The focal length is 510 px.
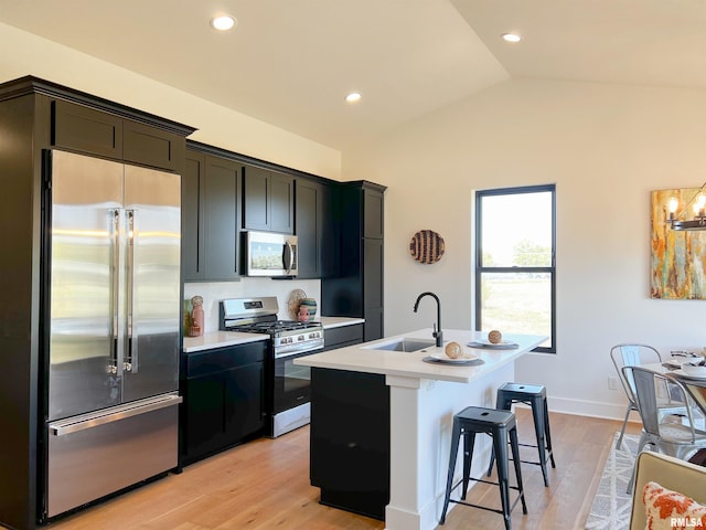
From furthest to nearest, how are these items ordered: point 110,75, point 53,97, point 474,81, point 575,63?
point 474,81 > point 575,63 > point 110,75 > point 53,97

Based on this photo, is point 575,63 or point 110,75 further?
point 575,63

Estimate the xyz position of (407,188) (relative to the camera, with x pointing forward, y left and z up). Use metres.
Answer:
(6.09, -0.65, 0.91)

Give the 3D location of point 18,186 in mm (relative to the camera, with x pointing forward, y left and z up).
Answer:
(2799, 1824, 430)

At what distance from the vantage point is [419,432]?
8.79 feet

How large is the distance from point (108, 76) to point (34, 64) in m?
0.54

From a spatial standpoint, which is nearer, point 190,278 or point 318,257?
point 190,278

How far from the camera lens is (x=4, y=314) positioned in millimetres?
2832

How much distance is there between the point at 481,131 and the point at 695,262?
7.94 feet

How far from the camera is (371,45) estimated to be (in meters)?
4.27

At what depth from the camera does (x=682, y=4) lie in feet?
9.77

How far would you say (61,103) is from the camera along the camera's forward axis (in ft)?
9.25

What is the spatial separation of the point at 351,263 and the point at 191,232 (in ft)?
7.26

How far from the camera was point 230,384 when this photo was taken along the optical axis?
13.0 ft

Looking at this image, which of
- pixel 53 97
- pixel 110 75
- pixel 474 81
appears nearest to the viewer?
pixel 53 97

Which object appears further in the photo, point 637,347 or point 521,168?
point 521,168

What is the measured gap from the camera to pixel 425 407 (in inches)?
108

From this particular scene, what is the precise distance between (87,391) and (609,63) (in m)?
4.63

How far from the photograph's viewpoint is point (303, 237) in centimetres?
537

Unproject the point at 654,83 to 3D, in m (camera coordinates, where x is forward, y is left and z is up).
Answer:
(4.63, -2.72, 1.64)

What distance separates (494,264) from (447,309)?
73 cm

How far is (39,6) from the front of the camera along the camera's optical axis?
302 centimetres

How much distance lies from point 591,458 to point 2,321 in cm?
402
